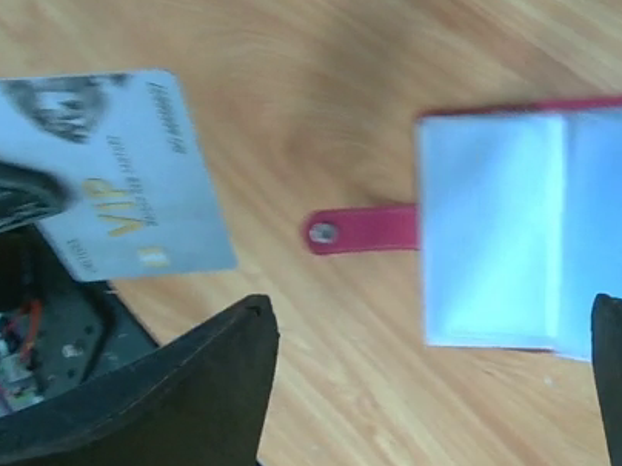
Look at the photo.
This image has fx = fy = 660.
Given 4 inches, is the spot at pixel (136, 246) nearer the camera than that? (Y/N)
N
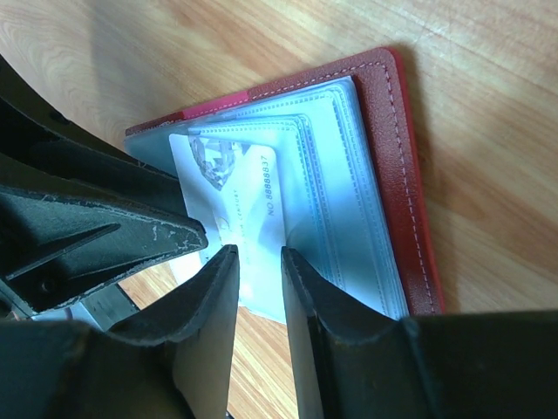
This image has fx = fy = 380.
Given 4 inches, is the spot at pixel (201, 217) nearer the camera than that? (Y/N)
N
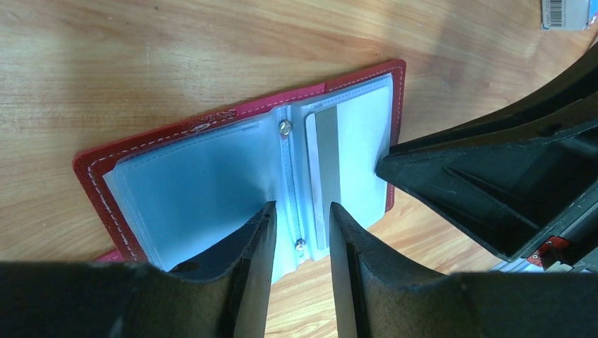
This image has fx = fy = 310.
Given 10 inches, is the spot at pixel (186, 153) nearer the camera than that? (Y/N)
Y
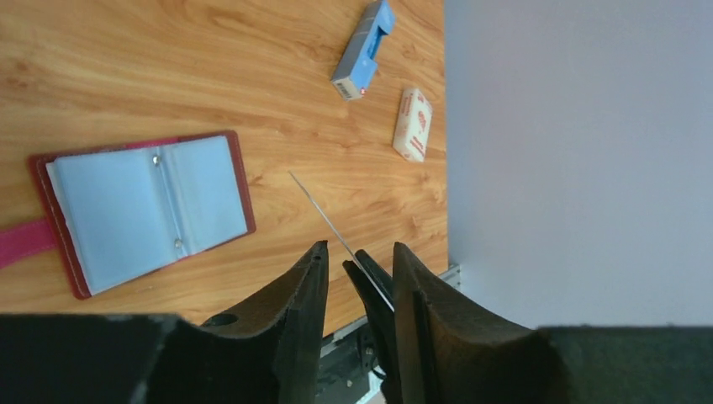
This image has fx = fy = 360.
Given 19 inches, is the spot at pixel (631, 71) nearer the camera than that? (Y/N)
N
